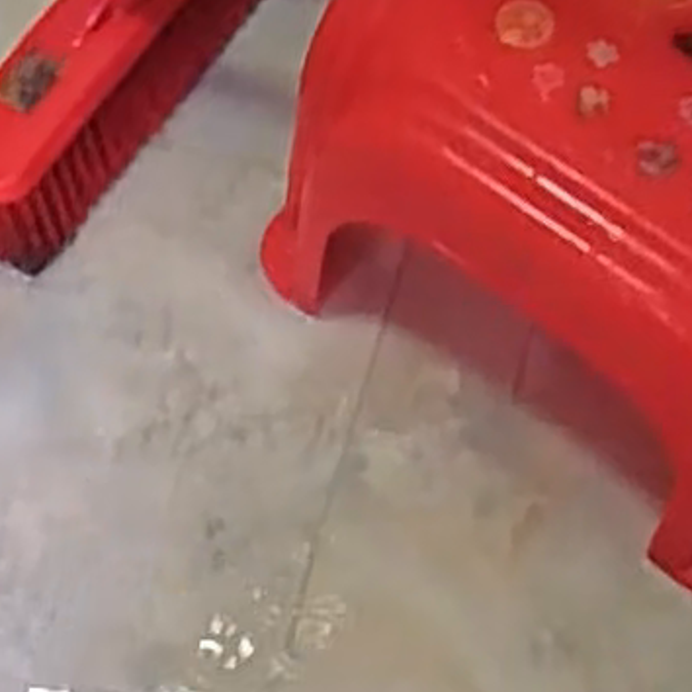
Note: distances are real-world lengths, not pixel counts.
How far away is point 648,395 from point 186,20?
0.35m

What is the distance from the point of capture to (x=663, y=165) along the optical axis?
572mm

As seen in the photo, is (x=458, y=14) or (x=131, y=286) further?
(x=131, y=286)

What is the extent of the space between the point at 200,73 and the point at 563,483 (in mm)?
319

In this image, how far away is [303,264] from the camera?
69.0 centimetres

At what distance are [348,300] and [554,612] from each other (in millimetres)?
220

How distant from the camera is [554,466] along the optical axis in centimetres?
71.7

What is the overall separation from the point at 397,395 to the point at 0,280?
225 mm

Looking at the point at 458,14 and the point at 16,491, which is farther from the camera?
the point at 16,491

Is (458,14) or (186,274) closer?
(458,14)

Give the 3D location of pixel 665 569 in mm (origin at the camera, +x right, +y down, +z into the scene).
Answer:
(160, 112, 687)

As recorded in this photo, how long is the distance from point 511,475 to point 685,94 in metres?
0.22

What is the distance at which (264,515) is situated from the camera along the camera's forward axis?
70.2cm

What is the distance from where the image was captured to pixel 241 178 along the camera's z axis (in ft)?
2.61

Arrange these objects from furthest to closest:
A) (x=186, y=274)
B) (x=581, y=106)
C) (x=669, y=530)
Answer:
1. (x=186, y=274)
2. (x=669, y=530)
3. (x=581, y=106)

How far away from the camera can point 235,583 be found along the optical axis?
679 millimetres

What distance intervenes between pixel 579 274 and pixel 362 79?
136mm

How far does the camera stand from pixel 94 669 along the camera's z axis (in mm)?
651

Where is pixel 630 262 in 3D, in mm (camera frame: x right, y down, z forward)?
(114, -33, 562)

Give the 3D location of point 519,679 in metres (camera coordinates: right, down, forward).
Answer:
(0.085, 0.163, 0.670)

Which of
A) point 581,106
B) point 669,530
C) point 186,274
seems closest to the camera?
point 581,106

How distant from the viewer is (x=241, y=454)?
2.341 ft

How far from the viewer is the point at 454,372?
29.07 inches
